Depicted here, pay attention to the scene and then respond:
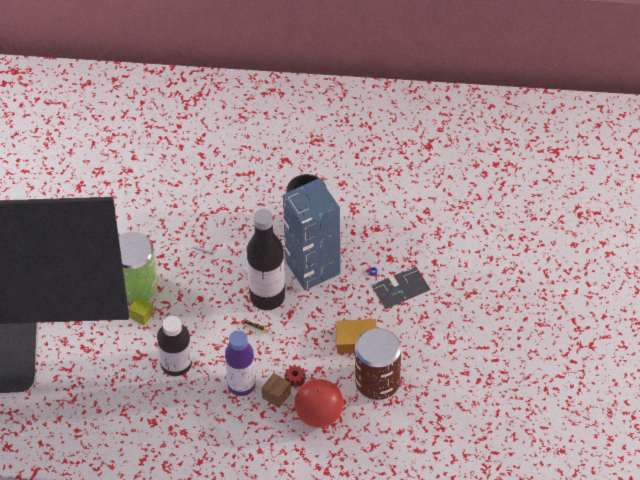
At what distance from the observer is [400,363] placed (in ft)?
13.99

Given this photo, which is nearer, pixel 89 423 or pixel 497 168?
pixel 89 423

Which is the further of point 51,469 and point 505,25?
point 505,25

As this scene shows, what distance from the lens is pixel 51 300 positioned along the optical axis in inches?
167.11

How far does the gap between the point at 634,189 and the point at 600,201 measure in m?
0.07

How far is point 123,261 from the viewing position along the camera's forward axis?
4.33 metres

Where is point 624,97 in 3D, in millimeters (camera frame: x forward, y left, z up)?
(4651, -537, 251)

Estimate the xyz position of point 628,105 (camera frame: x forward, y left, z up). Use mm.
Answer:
(4641, -543, 237)

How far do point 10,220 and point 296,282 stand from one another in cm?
58.8

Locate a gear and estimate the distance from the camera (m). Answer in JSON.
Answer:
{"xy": [295, 375], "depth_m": 4.330}

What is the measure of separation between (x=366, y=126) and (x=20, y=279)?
752mm

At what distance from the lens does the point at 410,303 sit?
4410 mm

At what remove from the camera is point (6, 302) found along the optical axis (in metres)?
4.25

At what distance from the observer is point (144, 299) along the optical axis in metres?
4.39

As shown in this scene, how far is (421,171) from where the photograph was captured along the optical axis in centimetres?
456.5

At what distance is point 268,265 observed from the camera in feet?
14.10

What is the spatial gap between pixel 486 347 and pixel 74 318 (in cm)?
68.0
